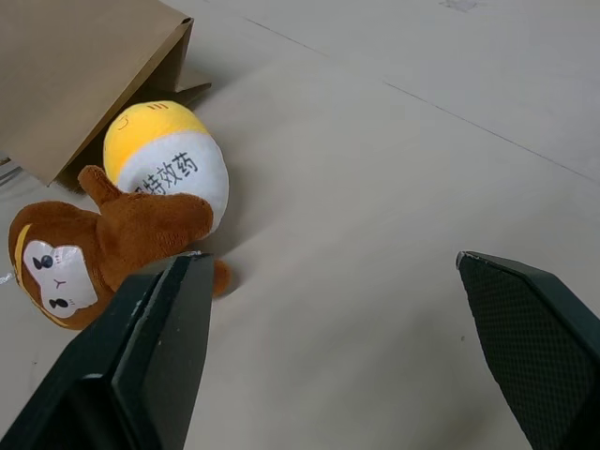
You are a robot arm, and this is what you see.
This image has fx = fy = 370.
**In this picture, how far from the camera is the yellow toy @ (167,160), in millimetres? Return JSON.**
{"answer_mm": 197}

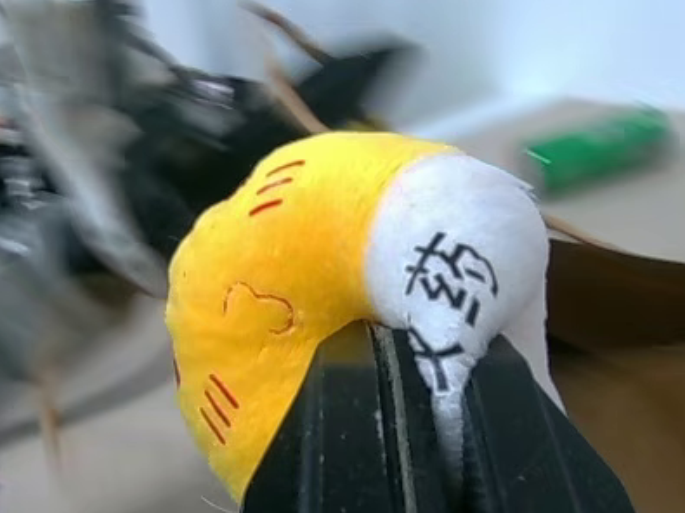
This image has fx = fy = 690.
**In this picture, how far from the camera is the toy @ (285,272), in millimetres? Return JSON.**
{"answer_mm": 103}

